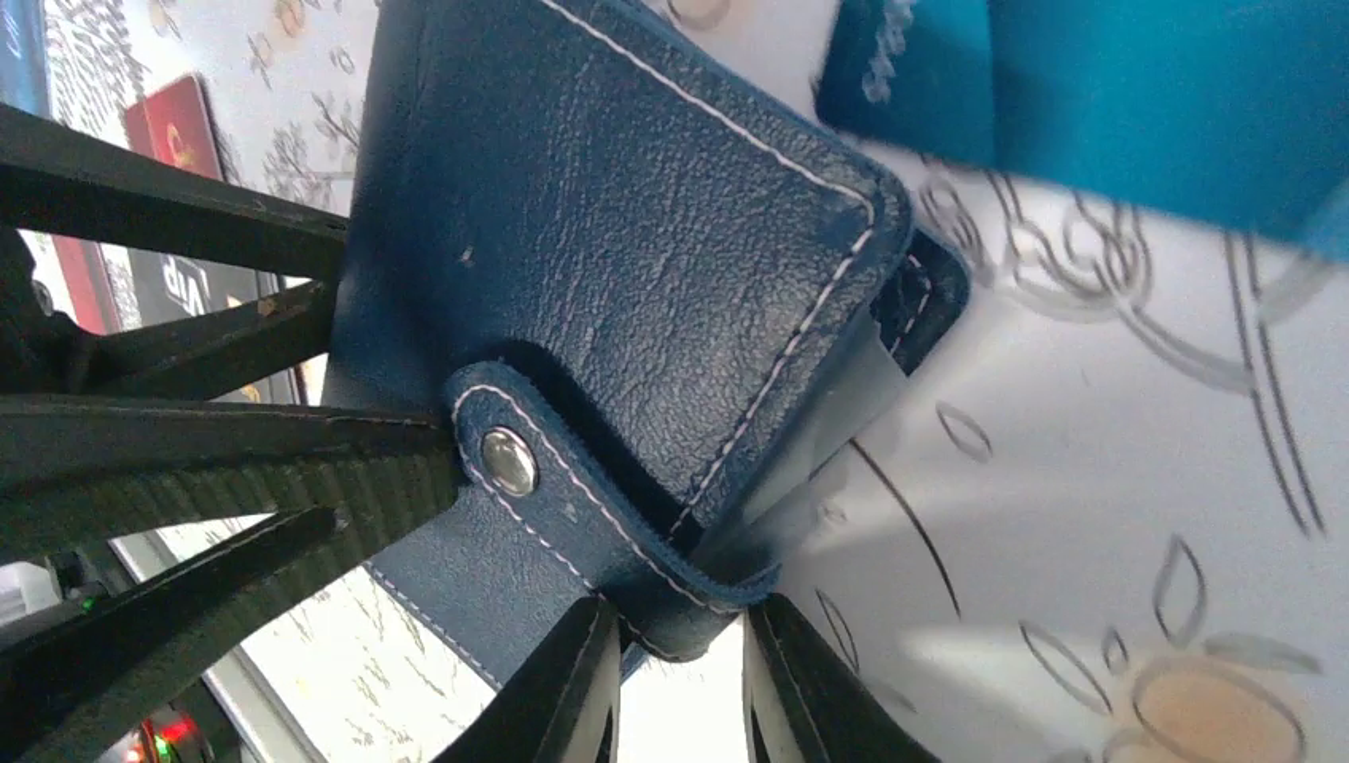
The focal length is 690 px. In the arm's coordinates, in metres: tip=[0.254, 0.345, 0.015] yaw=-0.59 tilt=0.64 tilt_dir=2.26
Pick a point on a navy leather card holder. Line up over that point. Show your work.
Navy leather card holder: pixel (630, 242)
Spot straight below the gripper: (691, 630)
Error right in the image ≈ 0.002 m
Error up in the image ≈ 0.054 m
Image right, in the arm's axes = (cos(yaw), sin(yaw)) = (cos(-0.59), sin(-0.59)) = (0.831, -0.556)
Image up, in the arm's axes = (-sin(yaw), cos(yaw)) = (0.556, 0.831)
Move = error right × image right + error up × image up = 0.002 × (0.831, -0.556) + 0.054 × (0.556, 0.831) = (0.032, 0.044) m
Goal = tip + move = (0.254, 0.345) + (0.032, 0.044) = (0.286, 0.389) m
Length of the move = √(0.032² + 0.044²) = 0.054 m
Already lined up (within 0.02 m)? 0.054 ≥ 0.02, so no
